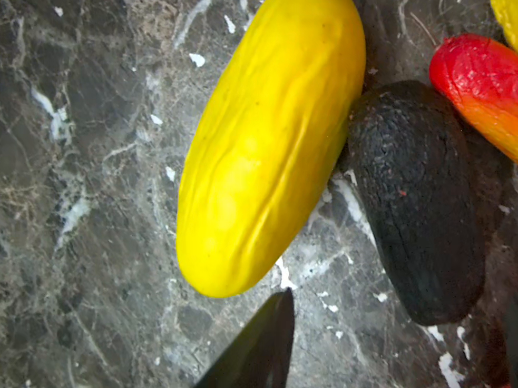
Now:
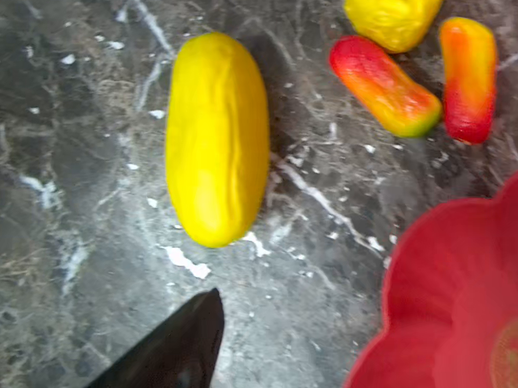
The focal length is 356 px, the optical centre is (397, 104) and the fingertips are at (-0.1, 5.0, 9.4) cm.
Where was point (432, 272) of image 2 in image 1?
out of view
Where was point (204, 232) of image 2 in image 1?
[197, 279]
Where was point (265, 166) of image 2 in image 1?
[315, 192]
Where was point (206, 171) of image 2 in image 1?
[231, 200]
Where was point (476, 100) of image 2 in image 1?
out of view
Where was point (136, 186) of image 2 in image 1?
[156, 145]
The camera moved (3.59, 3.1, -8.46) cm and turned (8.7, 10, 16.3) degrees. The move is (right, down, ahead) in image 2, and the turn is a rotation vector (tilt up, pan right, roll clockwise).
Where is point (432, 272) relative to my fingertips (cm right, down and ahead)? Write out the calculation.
Match in image 1: out of view, so can't triangulate
Depth by eye ≈ 21.8 cm
Right of the camera ≈ 2.1 cm
Down from the camera ≈ 9.7 cm
Offset = (right, down, depth) − fingertips = (2.1, 9.7, 21.8) − (-0.1, 5.0, 9.4) = (2.2, 4.7, 12.4) cm
Between the fingers? no
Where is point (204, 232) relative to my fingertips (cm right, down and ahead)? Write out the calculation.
Match in image 1: (197, 279)
Lens distortion: small
Without the rotation = (197, 279) rotated by (-8.7, -10, -16.3) degrees = (159, 453)
Parallax in y = 453 − 232 = 221 px
Pixels from centre = 453 − 104 = 349 px
Depth = (focal length × move down − pixels from centre × move ahead) / parallax = (356 × 3.1 − 349 × (-8.46)) / 221 = (1103.6 − (-2952.54)) / 221 = 4056.14 / 221 = 18.4 cm
Right of the camera ≈ -10.0 cm
Down from the camera ≈ 6.2 cm
Offset = (right, down, depth) − fingertips = (-10.0, 6.2, 18.4) − (-0.1, 5.0, 9.4) = (-9.9, 1.2, 9.0) cm
Between the fingers? no
